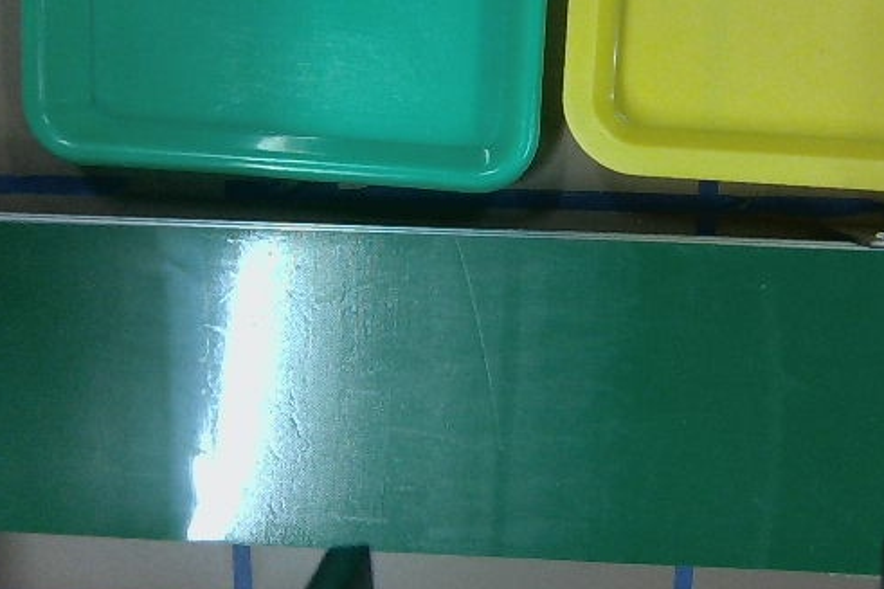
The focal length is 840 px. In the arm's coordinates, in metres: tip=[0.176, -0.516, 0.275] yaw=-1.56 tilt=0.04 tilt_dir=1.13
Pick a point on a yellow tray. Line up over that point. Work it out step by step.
Yellow tray: pixel (847, 6)
Where the gripper would land: (607, 344)
Error right in the image ≈ 0.119 m
Error up in the image ≈ 0.155 m
Image right, in the arm's axes = (cos(yaw), sin(yaw)) = (cos(-1.56), sin(-1.56)) = (0.011, -1.000)
Image up, in the arm's axes = (-sin(yaw), cos(yaw)) = (1.000, 0.011)
Move = error right * image right + error up * image up = 0.119 * (0.011, -1.000) + 0.155 * (1.000, 0.011) = (0.156, -0.117) m
Target = tip + move = (0.176, -0.516) + (0.156, -0.117) = (0.332, -0.633) m
Length of the move = sqrt(0.156^2 + (-0.117)^2) = 0.195 m
Lined up before the move (within 0.02 m)? 0.195 >= 0.02, so no
